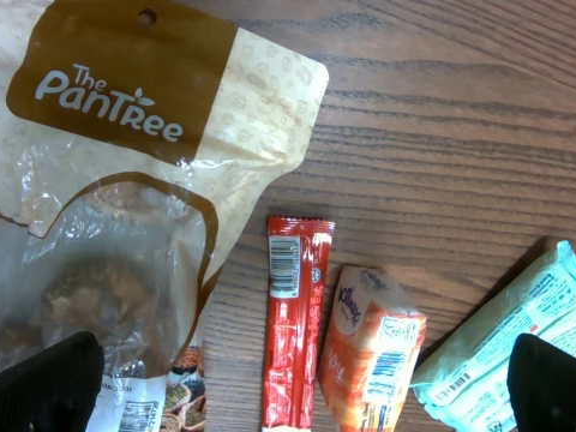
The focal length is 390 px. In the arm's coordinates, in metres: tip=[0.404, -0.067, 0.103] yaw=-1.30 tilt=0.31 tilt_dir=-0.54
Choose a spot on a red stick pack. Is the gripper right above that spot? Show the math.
Red stick pack: at (298, 235)
Spot straight below the gripper: (249, 232)
Gap right in the picture: about 0.023 m
Gap up in the picture: about -0.001 m
Picture right, in the arm's axes = (cos(yaw), sin(yaw)) = (cos(-1.30), sin(-1.30)) = (0.267, -0.964)
Picture up, in the arm's axes = (-sin(yaw), cos(yaw)) = (0.964, 0.267)
Move = gap right * picture right + gap up * picture up = 0.023 * (0.267, -0.964) + (-0.001) * (0.964, 0.267) = (0.005, -0.022) m
New position = tip + move = (0.404, -0.067) + (0.005, -0.022) = (0.409, -0.089) m
Distance to move = sqrt(0.005^2 + (-0.022)^2) = 0.023 m
Lined up (within 0.02 m)? 0.023 >= 0.02, so no
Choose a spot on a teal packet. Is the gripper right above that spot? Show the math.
Teal packet: at (549, 306)
Spot straight below the gripper: (249, 232)
Gap right in the picture: about 0.169 m
Gap up in the picture: about -0.047 m
Picture right, in the arm's axes = (cos(yaw), sin(yaw)) = (cos(-1.30), sin(-1.30)) = (0.267, -0.964)
Picture up, in the arm's axes = (-sin(yaw), cos(yaw)) = (0.964, 0.267)
Move = gap right * picture right + gap up * picture up = 0.169 * (0.267, -0.964) + (-0.047) * (0.964, 0.267) = (0.000, -0.175) m
New position = tip + move = (0.404, -0.067) + (0.000, -0.175) = (0.404, -0.242) m
Distance to move = sqrt(0.000^2 + (-0.175)^2) = 0.175 m
Lined up (within 0.02 m)? 0.175 >= 0.02, so no
